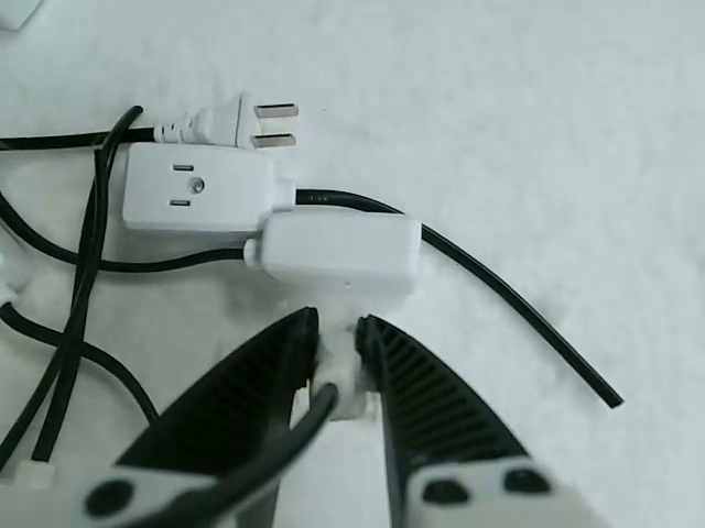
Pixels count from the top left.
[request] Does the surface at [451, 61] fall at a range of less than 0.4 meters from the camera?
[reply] Yes
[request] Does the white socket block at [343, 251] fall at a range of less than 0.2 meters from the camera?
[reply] Yes
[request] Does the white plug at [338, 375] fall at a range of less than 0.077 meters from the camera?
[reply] No
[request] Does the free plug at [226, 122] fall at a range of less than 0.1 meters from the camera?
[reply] No
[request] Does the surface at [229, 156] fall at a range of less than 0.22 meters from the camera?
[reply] Yes
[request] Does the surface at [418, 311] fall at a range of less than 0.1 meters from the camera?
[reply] No
